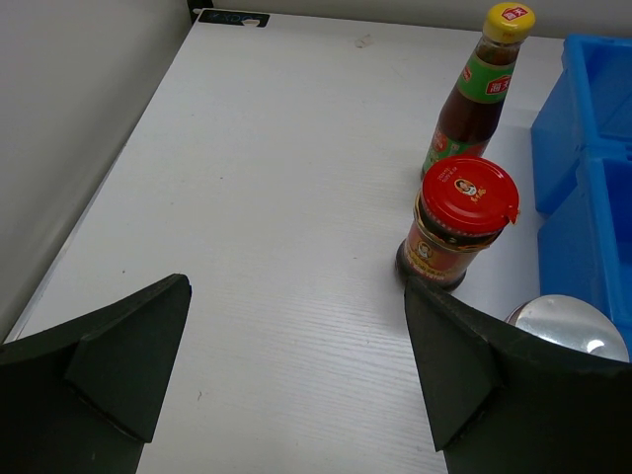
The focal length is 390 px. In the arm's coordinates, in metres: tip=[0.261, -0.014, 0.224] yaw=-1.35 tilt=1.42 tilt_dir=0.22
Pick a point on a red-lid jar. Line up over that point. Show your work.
Red-lid jar: at (466, 202)
Where the gripper would land: (303, 387)
Error right in the picture ≈ 0.110 m
Error up in the picture ≈ 0.094 m
Picture right, in the arm's axes = (cos(yaw), sin(yaw)) = (cos(-1.35), sin(-1.35)) = (0.219, -0.976)
Picture up, in the arm's axes = (-sin(yaw), cos(yaw)) = (0.976, 0.219)
Move = error right * picture right + error up * picture up = 0.110 * (0.219, -0.976) + 0.094 * (0.976, 0.219) = (0.116, -0.087) m
Goal = tip + move = (0.261, -0.014) + (0.116, -0.087) = (0.377, -0.101) m
Distance to move = sqrt(0.116^2 + (-0.087)^2) = 0.145 m
Lined up to begin with (within 0.02 m)? 0.145 >= 0.02, so no
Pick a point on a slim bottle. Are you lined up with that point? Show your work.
Slim bottle: at (470, 113)
Where the gripper would land: (303, 387)
Error right in the picture ≈ 0.142 m
Error up in the picture ≈ 0.204 m
Picture right, in the arm's axes = (cos(yaw), sin(yaw)) = (cos(-1.35), sin(-1.35)) = (0.219, -0.976)
Picture up, in the arm's axes = (-sin(yaw), cos(yaw)) = (0.976, 0.219)
Move = error right * picture right + error up * picture up = 0.142 * (0.219, -0.976) + 0.204 * (0.976, 0.219) = (0.230, -0.094) m
Goal = tip + move = (0.261, -0.014) + (0.230, -0.094) = (0.491, -0.108) m
Distance to move = sqrt(0.230^2 + (-0.094)^2) = 0.248 m
Lined up (within 0.02 m)? 0.248 >= 0.02, so no
